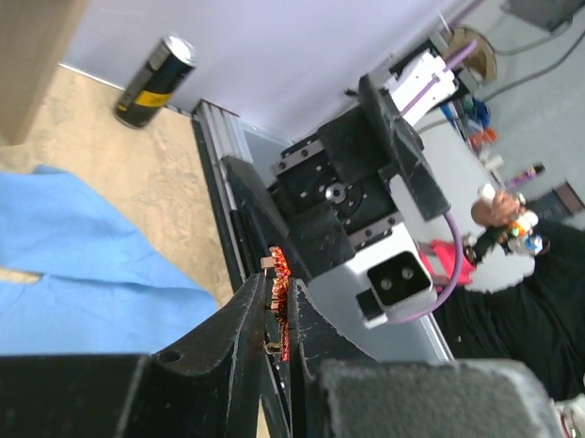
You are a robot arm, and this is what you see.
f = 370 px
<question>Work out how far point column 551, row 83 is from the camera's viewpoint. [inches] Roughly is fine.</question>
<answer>Maybe 94 inches.</answer>
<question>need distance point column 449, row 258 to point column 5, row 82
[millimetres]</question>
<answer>approx 1110 millimetres</answer>
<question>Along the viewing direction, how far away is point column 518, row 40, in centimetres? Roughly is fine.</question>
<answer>It's about 259 centimetres away.</answer>
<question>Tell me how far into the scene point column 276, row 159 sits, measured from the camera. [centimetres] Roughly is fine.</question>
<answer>I'd estimate 82 centimetres.</answer>
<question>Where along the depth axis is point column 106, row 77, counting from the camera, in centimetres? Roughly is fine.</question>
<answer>Looks like 63 centimetres.</answer>
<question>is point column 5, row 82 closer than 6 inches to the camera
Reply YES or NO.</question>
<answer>NO</answer>
